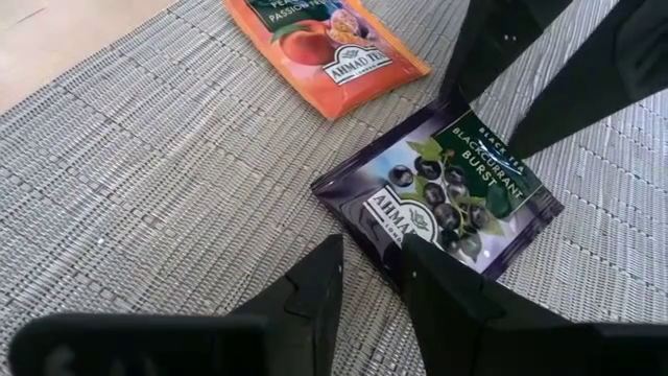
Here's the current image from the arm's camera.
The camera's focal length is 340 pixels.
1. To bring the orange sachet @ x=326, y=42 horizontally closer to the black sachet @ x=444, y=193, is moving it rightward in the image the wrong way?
No
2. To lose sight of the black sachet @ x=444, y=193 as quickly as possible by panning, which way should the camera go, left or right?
Left
